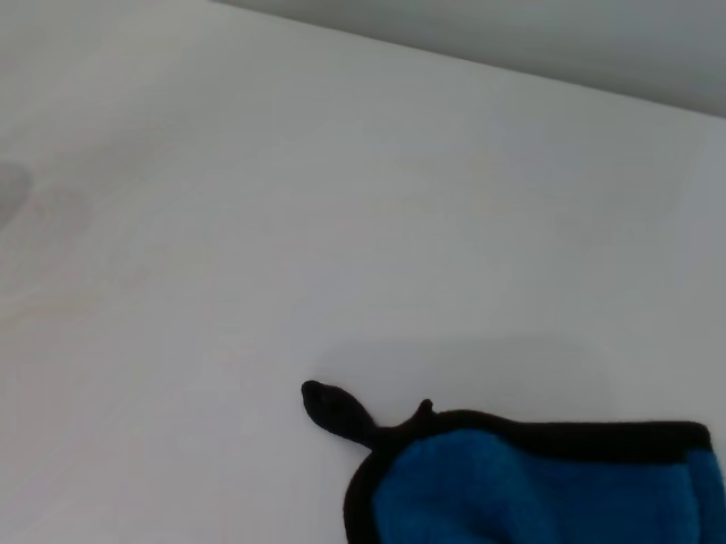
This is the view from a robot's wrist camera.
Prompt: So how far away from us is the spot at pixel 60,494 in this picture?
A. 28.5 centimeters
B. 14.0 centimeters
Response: A

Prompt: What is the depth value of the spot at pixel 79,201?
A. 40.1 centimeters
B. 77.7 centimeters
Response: A

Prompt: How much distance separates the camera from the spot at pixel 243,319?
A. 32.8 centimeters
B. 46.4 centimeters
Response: A

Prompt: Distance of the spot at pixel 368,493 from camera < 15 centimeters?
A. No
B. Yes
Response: A

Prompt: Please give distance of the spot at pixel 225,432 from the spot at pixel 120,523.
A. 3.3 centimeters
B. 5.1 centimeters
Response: B

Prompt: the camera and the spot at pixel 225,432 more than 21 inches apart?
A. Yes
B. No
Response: B

